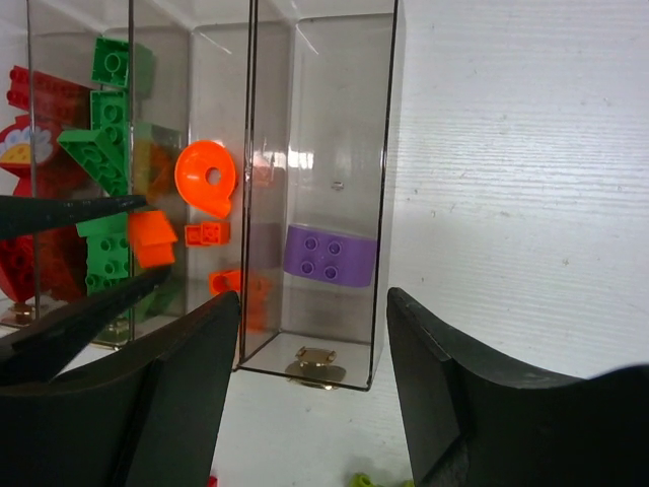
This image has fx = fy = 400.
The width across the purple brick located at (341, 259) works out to 3.2 centimetres.
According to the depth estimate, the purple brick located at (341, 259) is 25.6 centimetres from the camera.
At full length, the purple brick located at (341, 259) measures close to 6.0 centimetres.
